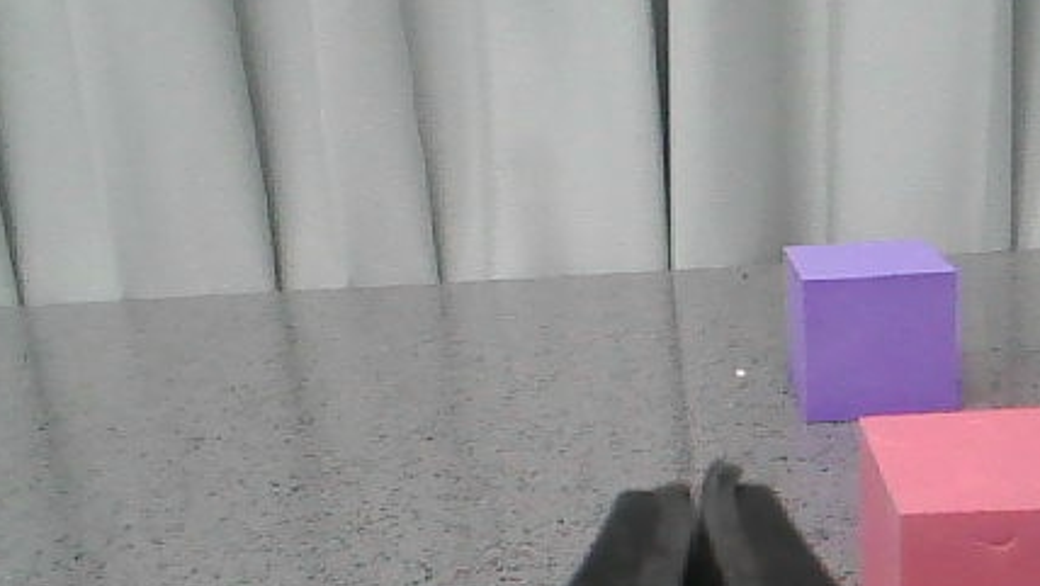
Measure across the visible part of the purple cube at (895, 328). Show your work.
Actual span ≈ 6.4 cm
Opposite edges: (791, 334), (956, 326)
Span in pixels = sqrt((956 - 791)^2 + (334 - 326)^2) = 165 px
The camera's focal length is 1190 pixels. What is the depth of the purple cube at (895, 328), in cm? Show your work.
Distance = focal length * actual span / span in pixels = 1190 * 6.4 / 165 = 46.2 cm
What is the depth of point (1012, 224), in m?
0.741
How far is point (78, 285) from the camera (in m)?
0.725
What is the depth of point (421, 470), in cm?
45.3
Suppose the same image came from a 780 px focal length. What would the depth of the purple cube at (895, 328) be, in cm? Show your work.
Distance = focal length * actual span / span in pixels = 780 * 6.4 / 165 = 30.3 cm
